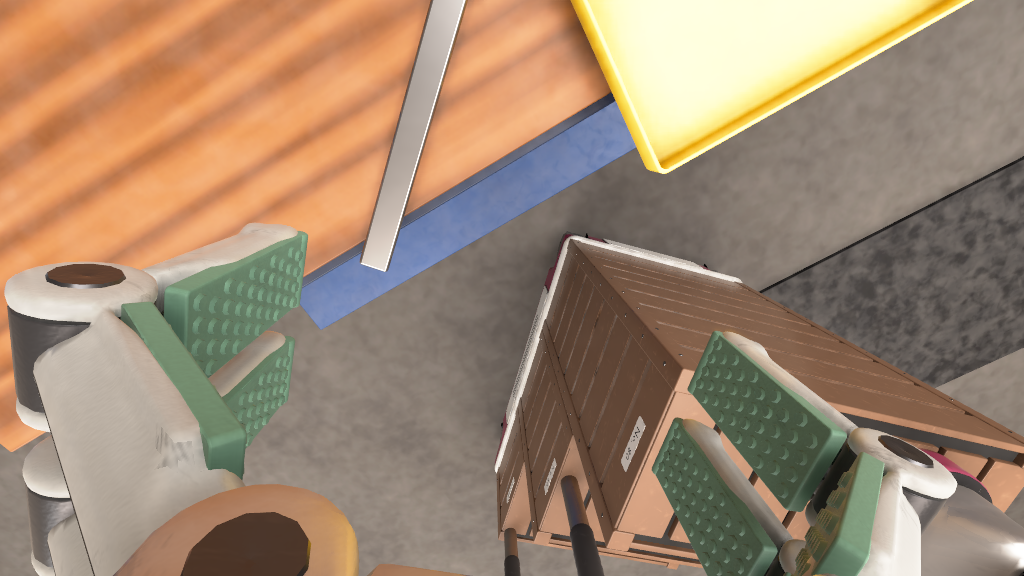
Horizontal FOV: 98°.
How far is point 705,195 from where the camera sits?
50.49 inches

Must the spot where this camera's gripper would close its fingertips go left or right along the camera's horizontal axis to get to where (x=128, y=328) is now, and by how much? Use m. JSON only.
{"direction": "left", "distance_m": 0.046}

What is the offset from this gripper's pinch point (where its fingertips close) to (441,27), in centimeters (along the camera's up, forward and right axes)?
(23.4, 23.4, -5.4)

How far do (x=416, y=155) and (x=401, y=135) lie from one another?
0.021m

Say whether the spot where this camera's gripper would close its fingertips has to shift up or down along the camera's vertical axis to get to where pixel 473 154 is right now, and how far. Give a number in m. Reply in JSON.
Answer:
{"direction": "up", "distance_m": 0.143}

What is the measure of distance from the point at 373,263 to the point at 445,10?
0.740 feet

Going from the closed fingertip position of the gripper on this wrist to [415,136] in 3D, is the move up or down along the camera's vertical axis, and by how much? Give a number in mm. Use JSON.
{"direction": "up", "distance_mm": 154}

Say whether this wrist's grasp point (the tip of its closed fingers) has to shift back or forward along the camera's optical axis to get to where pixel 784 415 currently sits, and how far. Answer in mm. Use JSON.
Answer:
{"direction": "back", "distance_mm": 32}

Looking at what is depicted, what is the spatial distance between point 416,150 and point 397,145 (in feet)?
0.055

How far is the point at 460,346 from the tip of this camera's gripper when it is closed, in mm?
1303

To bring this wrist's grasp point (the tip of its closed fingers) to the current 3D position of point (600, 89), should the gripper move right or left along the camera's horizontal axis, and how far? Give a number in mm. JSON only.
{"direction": "right", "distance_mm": 81}

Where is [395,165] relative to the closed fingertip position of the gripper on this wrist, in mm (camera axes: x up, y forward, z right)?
(131, 269, -100)

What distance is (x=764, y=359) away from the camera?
11.1cm

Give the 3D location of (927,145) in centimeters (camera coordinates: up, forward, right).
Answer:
(40.6, 126.3, 118.3)

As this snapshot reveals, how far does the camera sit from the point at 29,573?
164.3 centimetres

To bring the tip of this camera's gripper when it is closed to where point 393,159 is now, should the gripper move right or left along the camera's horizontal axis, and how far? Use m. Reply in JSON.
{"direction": "left", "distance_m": 0.102}

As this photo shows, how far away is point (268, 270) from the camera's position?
0.095 meters

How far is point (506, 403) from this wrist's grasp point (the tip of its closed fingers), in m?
1.409

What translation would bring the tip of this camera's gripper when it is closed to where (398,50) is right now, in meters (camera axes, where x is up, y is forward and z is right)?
(0.221, 0.245, -0.092)

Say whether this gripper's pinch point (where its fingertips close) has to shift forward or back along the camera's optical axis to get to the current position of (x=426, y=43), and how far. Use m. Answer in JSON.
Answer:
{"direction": "forward", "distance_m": 0.238}
